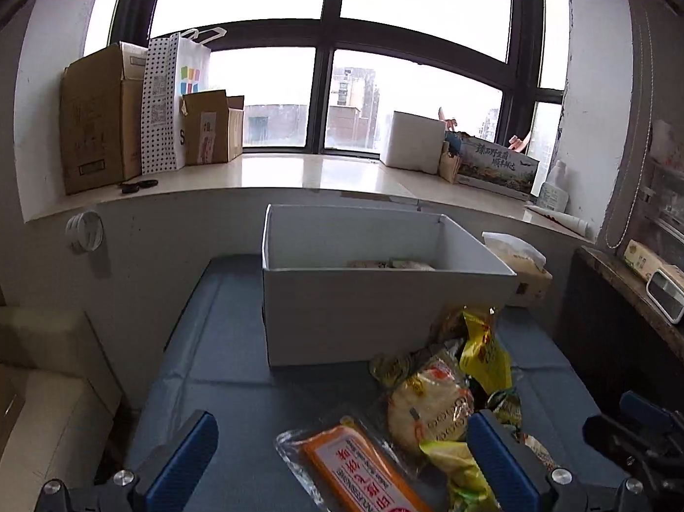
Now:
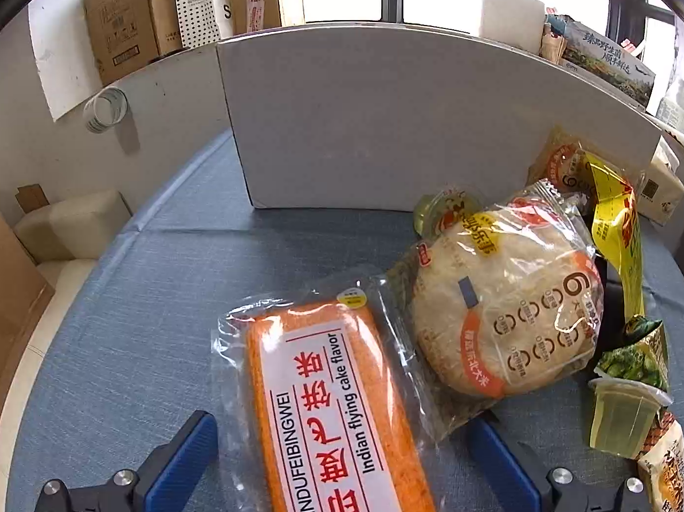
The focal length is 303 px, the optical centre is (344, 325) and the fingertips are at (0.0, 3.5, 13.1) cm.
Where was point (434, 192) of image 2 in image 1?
[380, 354]
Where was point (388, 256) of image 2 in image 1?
[359, 395]
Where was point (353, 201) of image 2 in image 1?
[330, 360]
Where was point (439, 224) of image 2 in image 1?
[389, 376]
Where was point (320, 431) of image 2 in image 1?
[361, 478]
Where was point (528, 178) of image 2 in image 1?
[430, 331]
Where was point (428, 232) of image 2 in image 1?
[381, 376]
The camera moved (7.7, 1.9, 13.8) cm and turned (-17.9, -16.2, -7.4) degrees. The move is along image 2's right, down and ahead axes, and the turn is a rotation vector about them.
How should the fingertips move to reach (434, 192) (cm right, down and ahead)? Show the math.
Match in image 1: (380, 354)
Lens distortion: too large to triangulate
Depth by eye ≈ 17.1 cm
Right of the camera ≈ 5.7 cm
Down from the camera ≈ -8.4 cm
Offset = (right, down, depth) - fingertips = (5.7, -8.4, 17.1) - (0.0, 3.5, 13.1) = (5.7, -11.9, 4.0) cm
If I closed now, would that point be between the fingertips? no
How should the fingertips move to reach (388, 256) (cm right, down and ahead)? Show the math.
Match in image 1: (359, 395)
Lens distortion: small
Without the rotation = (359, 395) rotated by (17.9, 16.2, 7.4) degrees = (444, 307)
Parallax in x = 444 - 388 = 56 px
Pixels from centre = 444 - 344 = 100 px
Depth = (focal length · move right - pixels from centre · move ahead) / parallax = (303 · 7.7 - 100 · 13.8) / 56 = (2333.1 - 1380) / 56 = 953.1 / 56 = 17.0 cm
Right of the camera ≈ 2.6 cm
Down from the camera ≈ -4.0 cm
Offset = (right, down, depth) - fingertips = (2.6, -4.0, 17.0) - (0.0, 3.5, 13.1) = (2.6, -7.5, 3.9) cm
If I closed now, would that point be between the fingertips? no
